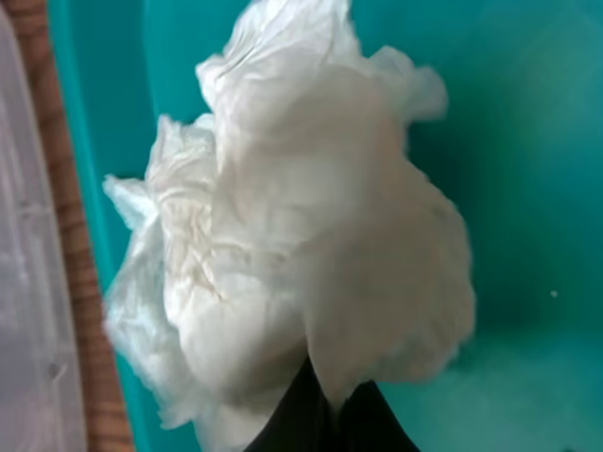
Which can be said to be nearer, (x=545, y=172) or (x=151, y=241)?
(x=545, y=172)

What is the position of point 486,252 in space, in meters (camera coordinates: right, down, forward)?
(0.044, 0.006, 0.093)

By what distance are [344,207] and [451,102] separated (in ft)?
0.118

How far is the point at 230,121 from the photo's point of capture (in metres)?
0.092

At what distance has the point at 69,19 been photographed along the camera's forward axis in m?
0.106

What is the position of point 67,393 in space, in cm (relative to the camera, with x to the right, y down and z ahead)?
(-8.0, 5.8, 14.6)

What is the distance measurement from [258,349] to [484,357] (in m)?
0.056

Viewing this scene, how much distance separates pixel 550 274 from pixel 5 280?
16.9cm

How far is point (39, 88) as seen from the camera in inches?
5.19

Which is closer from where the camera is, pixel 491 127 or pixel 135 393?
pixel 491 127

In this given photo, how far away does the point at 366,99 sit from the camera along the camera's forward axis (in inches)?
3.35

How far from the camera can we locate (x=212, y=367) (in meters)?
0.093

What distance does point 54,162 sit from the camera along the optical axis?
13.5 centimetres

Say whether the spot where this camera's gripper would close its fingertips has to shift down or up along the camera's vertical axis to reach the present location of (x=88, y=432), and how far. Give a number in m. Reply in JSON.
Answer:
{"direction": "down", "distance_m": 0.040}

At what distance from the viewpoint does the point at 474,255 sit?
95 mm

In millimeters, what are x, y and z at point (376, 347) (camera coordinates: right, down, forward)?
(15, 25, 82)

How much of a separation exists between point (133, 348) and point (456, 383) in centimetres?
8.4

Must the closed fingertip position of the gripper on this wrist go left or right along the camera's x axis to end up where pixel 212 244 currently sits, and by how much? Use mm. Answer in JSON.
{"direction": "left", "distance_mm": 27}

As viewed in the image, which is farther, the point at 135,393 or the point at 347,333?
the point at 135,393

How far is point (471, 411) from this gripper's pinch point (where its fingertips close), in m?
0.040

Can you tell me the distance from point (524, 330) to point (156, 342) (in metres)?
0.092

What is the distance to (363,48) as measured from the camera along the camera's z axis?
0.311 ft

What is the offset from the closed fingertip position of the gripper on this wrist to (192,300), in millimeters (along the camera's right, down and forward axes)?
(-32, -17, 1)

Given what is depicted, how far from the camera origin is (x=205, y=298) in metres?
0.095

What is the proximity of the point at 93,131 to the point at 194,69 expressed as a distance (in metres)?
0.031
